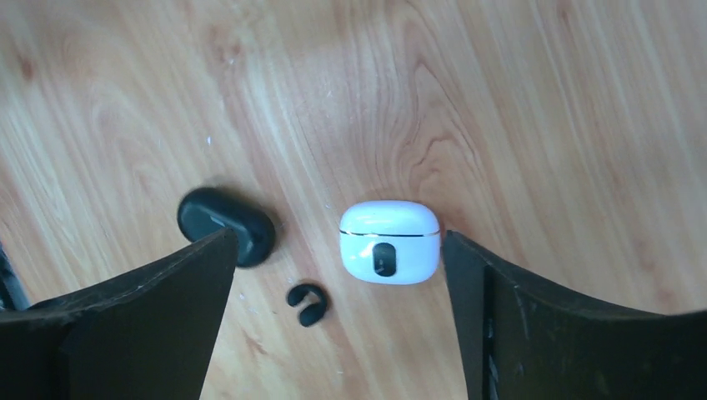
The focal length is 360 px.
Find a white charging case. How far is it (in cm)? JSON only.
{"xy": [388, 228], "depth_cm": 18.3}
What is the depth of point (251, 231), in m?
0.208
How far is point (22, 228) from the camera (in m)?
0.294
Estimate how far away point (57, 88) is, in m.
0.257
